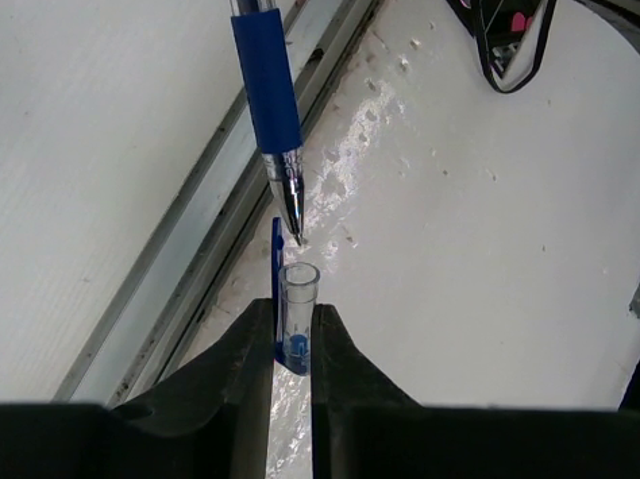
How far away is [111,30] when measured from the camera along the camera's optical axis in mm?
247

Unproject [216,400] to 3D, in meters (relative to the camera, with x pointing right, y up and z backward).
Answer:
(-0.016, -0.024, -0.079)

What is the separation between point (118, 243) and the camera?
10.49 inches

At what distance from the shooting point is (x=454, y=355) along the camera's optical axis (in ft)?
1.481

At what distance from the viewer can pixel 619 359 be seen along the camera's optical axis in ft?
2.158

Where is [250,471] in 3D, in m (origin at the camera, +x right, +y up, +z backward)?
(-0.013, -0.042, -0.095)

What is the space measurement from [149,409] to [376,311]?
12.57 inches

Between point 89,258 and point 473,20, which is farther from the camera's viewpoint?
point 473,20

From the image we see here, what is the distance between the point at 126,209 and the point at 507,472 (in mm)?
261

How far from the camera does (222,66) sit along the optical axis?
11.15 inches

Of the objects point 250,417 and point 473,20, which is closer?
point 250,417

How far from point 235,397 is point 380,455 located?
5.3cm

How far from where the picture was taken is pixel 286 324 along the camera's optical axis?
0.146 metres

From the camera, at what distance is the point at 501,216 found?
1.498ft

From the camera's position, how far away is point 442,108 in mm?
388

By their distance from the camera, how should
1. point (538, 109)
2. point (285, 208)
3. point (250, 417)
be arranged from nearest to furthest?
1. point (250, 417)
2. point (285, 208)
3. point (538, 109)

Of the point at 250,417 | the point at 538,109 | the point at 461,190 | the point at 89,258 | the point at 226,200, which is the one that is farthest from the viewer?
the point at 538,109

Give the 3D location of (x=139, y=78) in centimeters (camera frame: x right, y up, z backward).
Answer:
(-8.9, 7.9, -25.9)

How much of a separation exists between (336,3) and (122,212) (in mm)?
183

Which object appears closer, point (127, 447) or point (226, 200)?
point (127, 447)

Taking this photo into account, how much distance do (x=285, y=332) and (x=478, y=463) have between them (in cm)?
11.7

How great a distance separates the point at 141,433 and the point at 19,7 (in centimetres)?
24.4

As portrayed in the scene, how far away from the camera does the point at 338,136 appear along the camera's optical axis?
33.7cm
